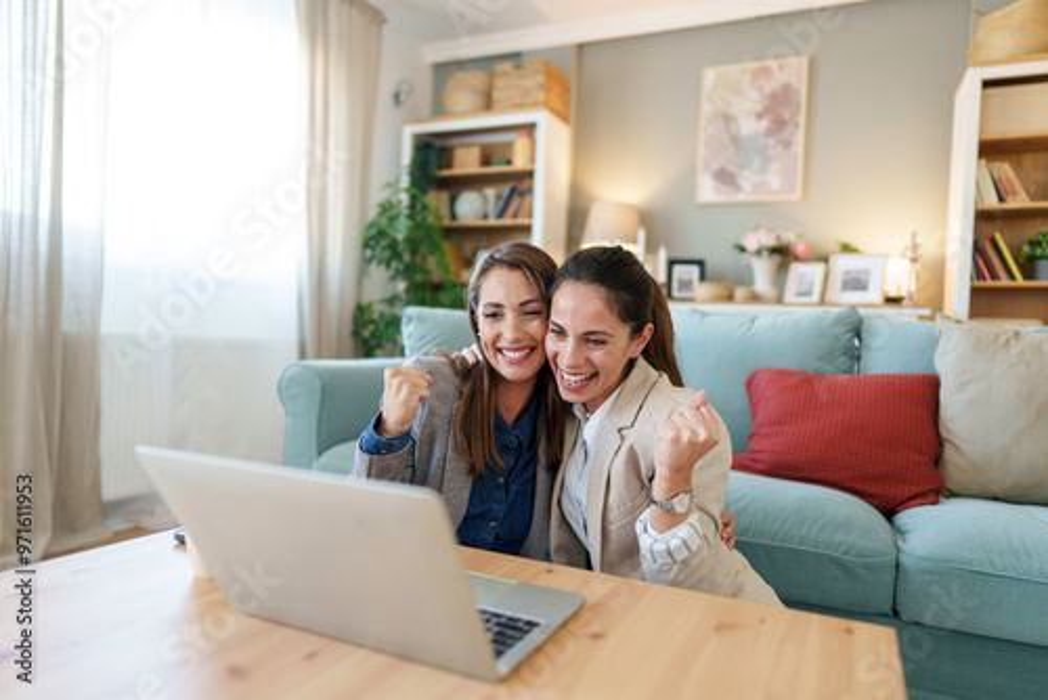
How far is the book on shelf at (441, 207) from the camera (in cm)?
441.8
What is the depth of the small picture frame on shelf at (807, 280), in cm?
363.2
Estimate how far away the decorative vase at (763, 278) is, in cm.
368.9
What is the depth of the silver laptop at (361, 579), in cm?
62.5
